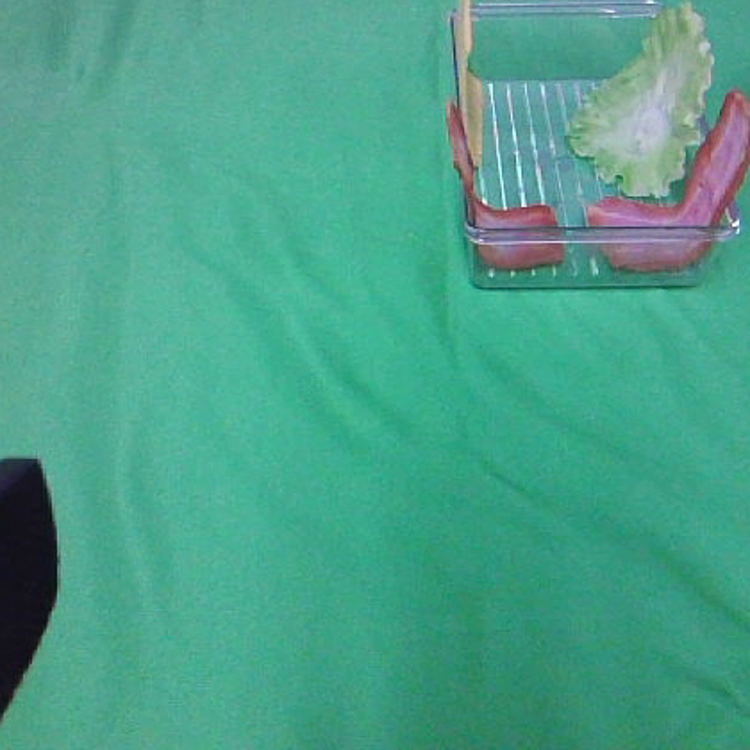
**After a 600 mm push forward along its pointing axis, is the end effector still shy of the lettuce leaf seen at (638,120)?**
no

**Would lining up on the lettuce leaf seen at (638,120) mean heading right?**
yes

